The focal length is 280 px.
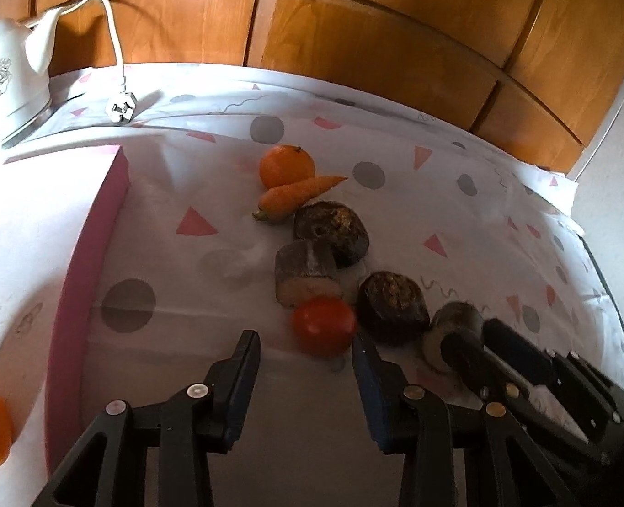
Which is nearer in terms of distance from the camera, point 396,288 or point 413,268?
point 396,288

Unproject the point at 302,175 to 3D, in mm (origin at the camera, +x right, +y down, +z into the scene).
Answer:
(-6, -51, 181)

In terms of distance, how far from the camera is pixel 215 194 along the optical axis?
175 millimetres

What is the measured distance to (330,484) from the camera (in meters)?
0.09

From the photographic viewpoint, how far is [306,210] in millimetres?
166

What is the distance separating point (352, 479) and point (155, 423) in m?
0.09

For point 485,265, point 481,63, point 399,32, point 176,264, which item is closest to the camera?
point 176,264

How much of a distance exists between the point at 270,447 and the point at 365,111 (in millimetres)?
354

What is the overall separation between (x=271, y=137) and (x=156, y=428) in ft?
0.74

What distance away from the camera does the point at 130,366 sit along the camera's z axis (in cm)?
9.6

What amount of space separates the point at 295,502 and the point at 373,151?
0.27 m

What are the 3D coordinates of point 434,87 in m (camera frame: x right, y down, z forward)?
(0.188, -0.256, 0.347)

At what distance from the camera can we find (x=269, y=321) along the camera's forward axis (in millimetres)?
132

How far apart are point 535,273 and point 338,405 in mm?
274

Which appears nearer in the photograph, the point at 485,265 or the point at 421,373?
the point at 421,373

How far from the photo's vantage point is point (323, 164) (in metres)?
0.23

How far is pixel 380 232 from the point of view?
0.666 ft

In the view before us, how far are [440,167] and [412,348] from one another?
215mm

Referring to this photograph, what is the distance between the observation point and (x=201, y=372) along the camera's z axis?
0.348 feet

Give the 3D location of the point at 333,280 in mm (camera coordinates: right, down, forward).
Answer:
(10, 13, 130)

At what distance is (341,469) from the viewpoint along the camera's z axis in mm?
94

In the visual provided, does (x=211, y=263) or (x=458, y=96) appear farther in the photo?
(x=458, y=96)

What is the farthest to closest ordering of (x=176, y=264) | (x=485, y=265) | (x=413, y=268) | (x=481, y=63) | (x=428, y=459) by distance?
(x=481, y=63) > (x=485, y=265) > (x=413, y=268) > (x=176, y=264) > (x=428, y=459)
